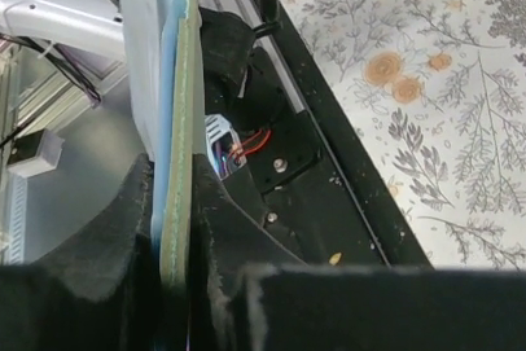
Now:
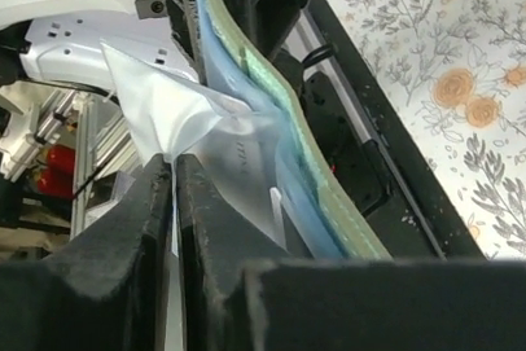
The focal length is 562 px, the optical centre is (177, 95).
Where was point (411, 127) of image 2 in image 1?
[343, 101]
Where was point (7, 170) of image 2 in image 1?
out of view
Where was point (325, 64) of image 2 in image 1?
[265, 40]
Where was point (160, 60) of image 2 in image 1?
[117, 18]
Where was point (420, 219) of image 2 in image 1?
[344, 181]
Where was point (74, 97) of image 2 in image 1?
out of view
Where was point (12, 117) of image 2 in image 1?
out of view
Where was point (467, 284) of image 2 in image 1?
on the gripper
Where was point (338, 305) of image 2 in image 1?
on the gripper
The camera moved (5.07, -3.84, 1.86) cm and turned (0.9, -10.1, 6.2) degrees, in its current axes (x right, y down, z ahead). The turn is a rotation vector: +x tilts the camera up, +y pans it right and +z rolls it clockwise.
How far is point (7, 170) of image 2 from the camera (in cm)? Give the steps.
Same point in image 1: out of view, so can't triangulate
Depth by eye ~ 149.4 cm
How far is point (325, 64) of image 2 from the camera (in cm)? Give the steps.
Same point in image 1: (265, 40)
Lens distortion: small
Corrected for the turn = (265, 40) rotated by (-0.9, 10.1, -6.2) degrees = (364, 32)
Shift in x = 364 - 325 = 39 px
Pixels from centre = 364 - 177 = 187 px
Depth = (focal length * move right - pixels from centre * move ahead) / shift = (562 * 5.07 - 187 * 1.86) / 39 = (2849.34 - 347.82) / 39 = 2501.52 / 39 = 64.1 cm
